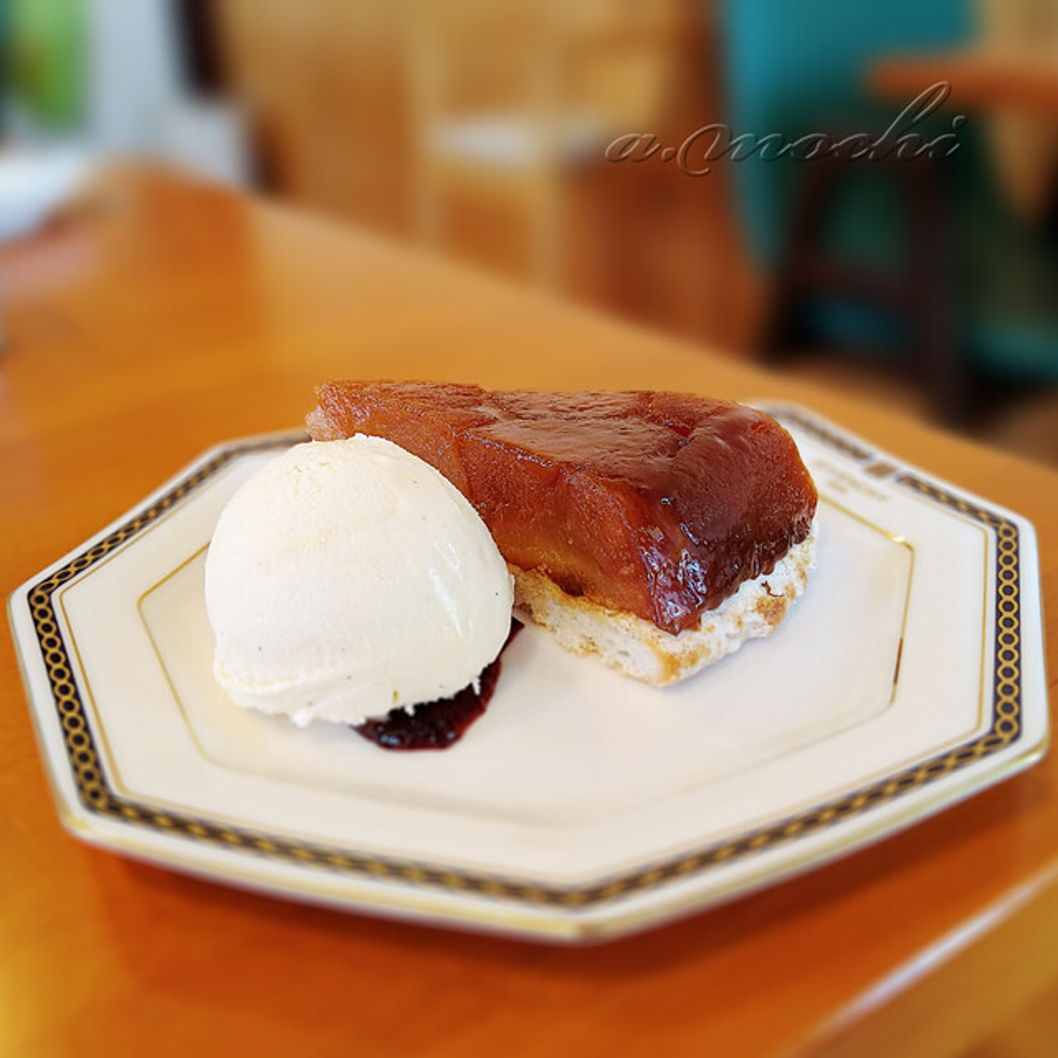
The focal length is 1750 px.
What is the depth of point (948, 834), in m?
0.315
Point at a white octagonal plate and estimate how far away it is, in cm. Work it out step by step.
Pixel: (556, 726)
Edges: (43, 751), (1043, 693)
Size in the image = sqrt((1043 - 43)^2 + (751 - 693)^2) = 1002 px
Real size: about 18.8 cm
Distance = focal length * real size / size in the image = 1750 * 18.8 / 1002 = 32.8 cm
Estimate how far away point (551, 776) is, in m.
0.325
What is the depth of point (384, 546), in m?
0.343
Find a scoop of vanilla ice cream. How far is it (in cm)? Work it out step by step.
Pixel: (351, 584)
Edges: (205, 590), (509, 577)
Size in the image = sqrt((509 - 205)^2 + (590 - 577)^2) = 304 px
Real size: about 6.0 cm
Distance = focal length * real size / size in the image = 1750 * 6.0 / 304 = 34.5 cm
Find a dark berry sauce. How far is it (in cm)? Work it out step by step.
Pixel: (437, 714)
Edges: (377, 744), (521, 627)
Size in the image = sqrt((521 - 377)^2 + (744 - 627)^2) = 186 px
Real size: about 3.6 cm
Distance = focal length * real size / size in the image = 1750 * 3.6 / 186 = 33.9 cm
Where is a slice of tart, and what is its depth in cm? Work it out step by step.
Pixel: (615, 506)
Edges: (318, 392), (804, 586)
Size in the image = sqrt((804 - 318)^2 + (586 - 392)^2) = 523 px
Real size: about 11.1 cm
Distance = focal length * real size / size in the image = 1750 * 11.1 / 523 = 37.1 cm
